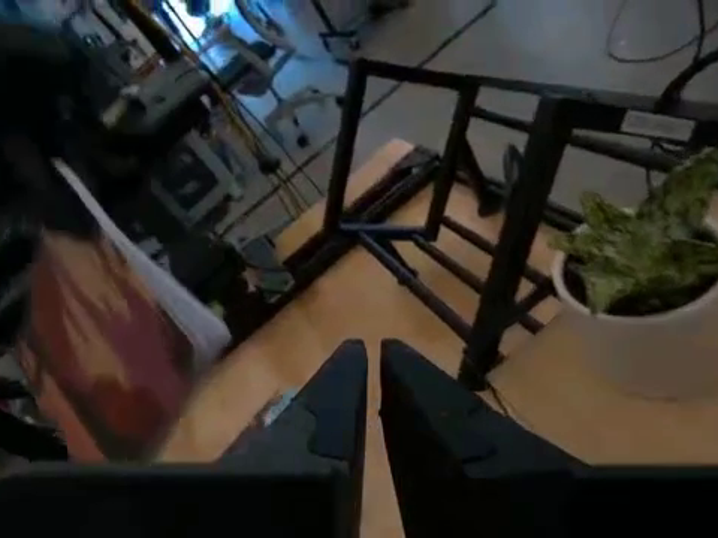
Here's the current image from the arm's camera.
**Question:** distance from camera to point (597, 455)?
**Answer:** About 262mm.

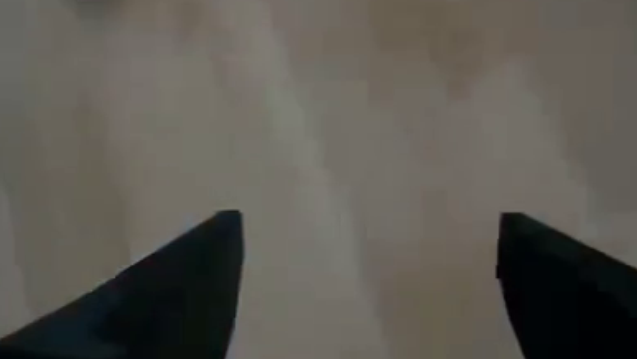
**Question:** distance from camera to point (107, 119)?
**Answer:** About 363mm.

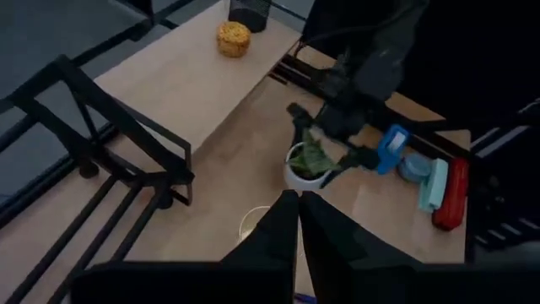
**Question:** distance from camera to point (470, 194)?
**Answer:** About 646mm.

